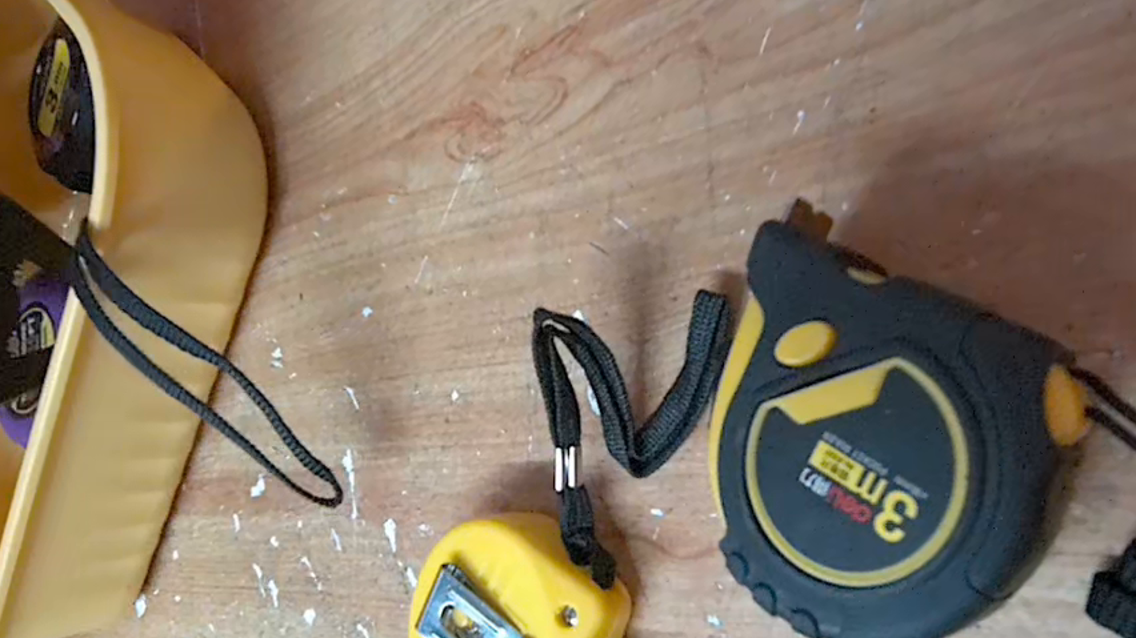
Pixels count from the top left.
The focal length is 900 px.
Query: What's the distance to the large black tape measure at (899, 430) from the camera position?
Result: Looks like 15.0 centimetres.
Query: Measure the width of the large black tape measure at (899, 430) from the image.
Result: Around 6.0 centimetres, I'd say.
